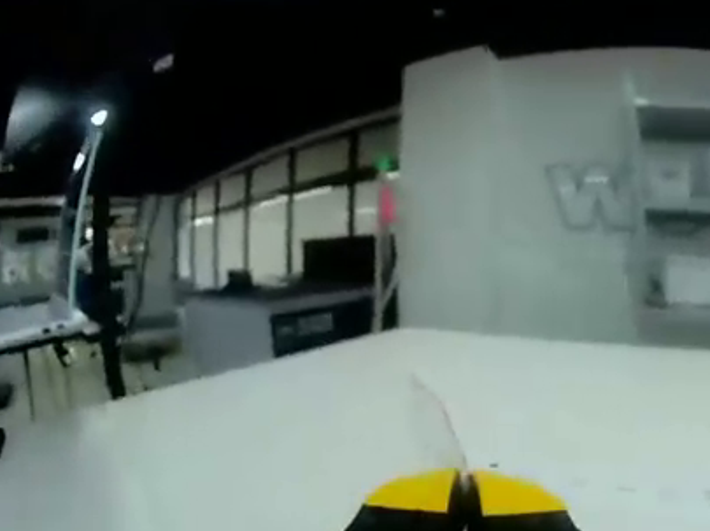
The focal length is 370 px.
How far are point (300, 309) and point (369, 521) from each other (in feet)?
7.304

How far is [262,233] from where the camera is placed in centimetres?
474.2

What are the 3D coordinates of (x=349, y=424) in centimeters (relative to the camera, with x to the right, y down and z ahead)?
(-1.3, 19.0, 42.2)

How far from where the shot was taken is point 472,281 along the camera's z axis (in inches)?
94.46

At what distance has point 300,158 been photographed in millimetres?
4346

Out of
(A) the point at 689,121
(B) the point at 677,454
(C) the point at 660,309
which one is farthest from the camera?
(C) the point at 660,309

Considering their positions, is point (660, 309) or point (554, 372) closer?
point (554, 372)

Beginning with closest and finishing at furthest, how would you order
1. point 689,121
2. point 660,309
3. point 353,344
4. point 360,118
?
point 353,344, point 689,121, point 660,309, point 360,118

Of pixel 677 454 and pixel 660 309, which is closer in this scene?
pixel 677 454

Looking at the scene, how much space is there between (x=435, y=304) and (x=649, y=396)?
222.1 cm

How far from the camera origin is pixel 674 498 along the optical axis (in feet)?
0.560

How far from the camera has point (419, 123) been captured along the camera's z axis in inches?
107.13

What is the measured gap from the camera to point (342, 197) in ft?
12.737

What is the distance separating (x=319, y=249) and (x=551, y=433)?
319.1cm

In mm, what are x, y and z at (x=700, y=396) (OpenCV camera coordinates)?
(481, 184, 333)

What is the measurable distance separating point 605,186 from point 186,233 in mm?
5755

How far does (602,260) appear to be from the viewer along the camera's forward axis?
1823 millimetres

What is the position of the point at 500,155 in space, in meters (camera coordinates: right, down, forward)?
(0.932, -0.758, 2.271)

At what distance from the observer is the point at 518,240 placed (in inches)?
86.18

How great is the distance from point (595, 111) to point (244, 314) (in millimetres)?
2466

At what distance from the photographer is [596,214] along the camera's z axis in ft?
6.057

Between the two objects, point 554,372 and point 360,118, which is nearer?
point 554,372

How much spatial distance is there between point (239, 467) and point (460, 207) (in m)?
2.380
